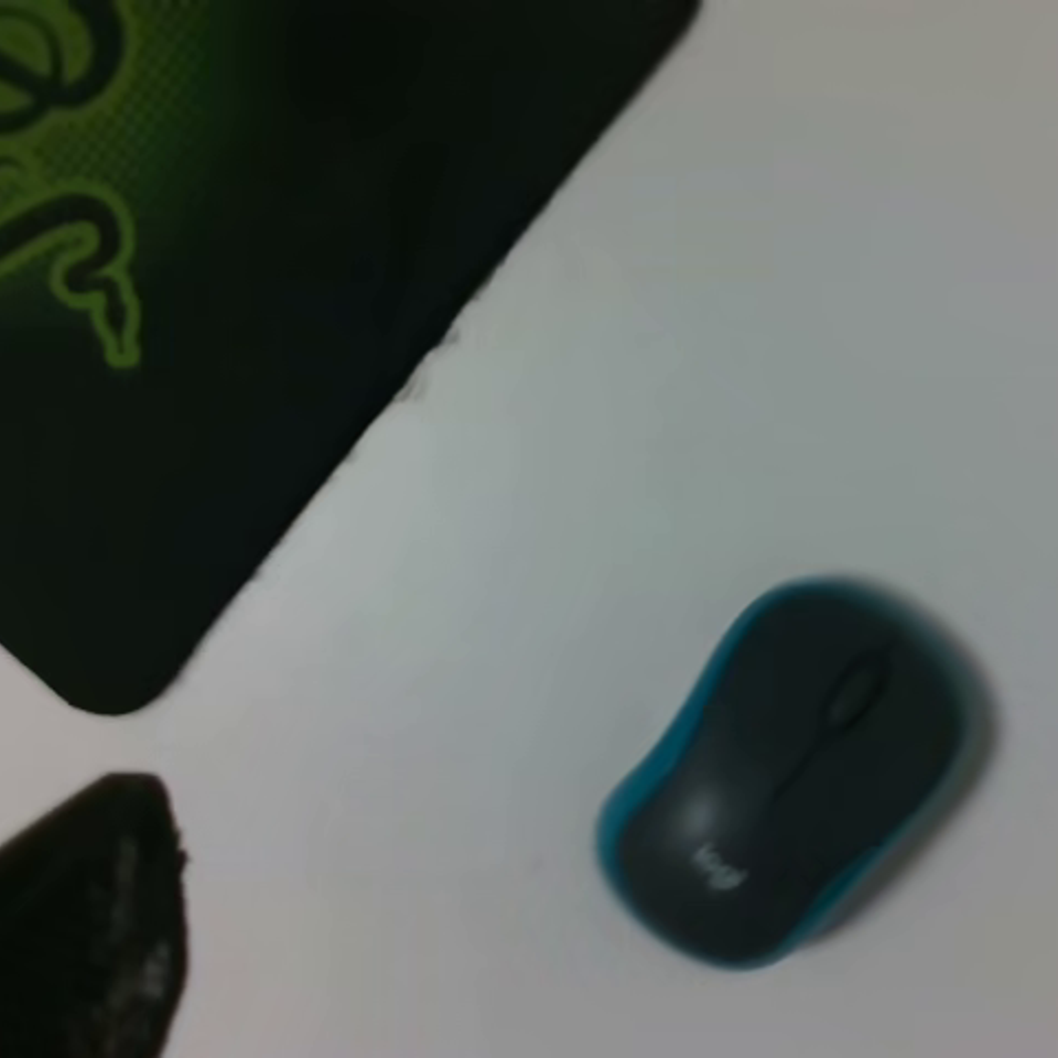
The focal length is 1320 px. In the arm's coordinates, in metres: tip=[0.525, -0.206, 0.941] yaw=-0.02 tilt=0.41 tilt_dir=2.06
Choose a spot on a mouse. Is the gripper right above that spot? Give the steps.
Mouse: at (821, 743)
Spot straight below the gripper: (814, 644)
Error right in the picture ≈ 0.001 m
Error up in the picture ≈ -0.021 m
Picture right, in the arm's axes = (cos(yaw), sin(yaw)) = (cos(-0.02), sin(-0.02)) = (1.000, -0.020)
Picture up, in the arm's axes = (-sin(yaw), cos(yaw)) = (0.020, 1.000)
Move = error right * picture right + error up * picture up = 0.001 * (1.000, -0.020) + (-0.021) * (0.020, 1.000) = (0.001, -0.021) m
New position = tip + move = (0.525, -0.206) + (0.001, -0.021) = (0.526, -0.227) m
Distance to move = sqrt(0.001^2 + (-0.021)^2) = 0.021 m
Lined up (within 0.02 m)? 0.021 >= 0.02, so no
